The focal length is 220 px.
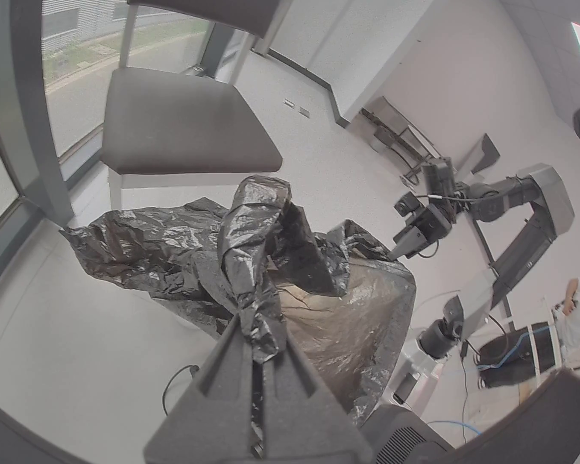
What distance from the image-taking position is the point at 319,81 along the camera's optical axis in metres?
2.53

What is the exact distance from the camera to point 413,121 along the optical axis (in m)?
2.60

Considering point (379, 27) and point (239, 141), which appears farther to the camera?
point (379, 27)

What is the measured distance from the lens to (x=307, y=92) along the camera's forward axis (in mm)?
2199

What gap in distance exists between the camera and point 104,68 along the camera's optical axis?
0.46 m

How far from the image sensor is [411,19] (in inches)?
50.77

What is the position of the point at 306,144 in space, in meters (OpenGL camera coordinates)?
(0.125, 0.615, -1.504)

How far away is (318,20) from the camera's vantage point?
1.90m

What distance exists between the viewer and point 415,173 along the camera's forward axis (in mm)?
2379

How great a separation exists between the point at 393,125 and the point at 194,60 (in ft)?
8.51

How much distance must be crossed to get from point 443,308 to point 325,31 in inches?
117.59

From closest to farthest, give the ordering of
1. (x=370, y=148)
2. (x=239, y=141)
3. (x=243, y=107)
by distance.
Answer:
(x=239, y=141) → (x=243, y=107) → (x=370, y=148)

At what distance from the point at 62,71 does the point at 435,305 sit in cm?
214.0

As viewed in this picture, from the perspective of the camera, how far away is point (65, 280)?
435mm

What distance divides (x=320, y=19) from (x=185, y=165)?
284.5 centimetres

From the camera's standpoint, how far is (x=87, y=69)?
15.68 inches

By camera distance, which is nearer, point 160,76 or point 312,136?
point 160,76

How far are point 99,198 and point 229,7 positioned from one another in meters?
0.73

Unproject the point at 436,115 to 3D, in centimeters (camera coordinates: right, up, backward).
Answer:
(200.3, 143.0, -243.9)

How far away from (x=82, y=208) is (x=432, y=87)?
3465 mm

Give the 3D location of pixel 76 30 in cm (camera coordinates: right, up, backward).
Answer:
(-55.9, 52.9, -26.0)

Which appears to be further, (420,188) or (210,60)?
(420,188)

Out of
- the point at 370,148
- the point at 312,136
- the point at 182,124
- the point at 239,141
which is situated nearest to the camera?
the point at 182,124
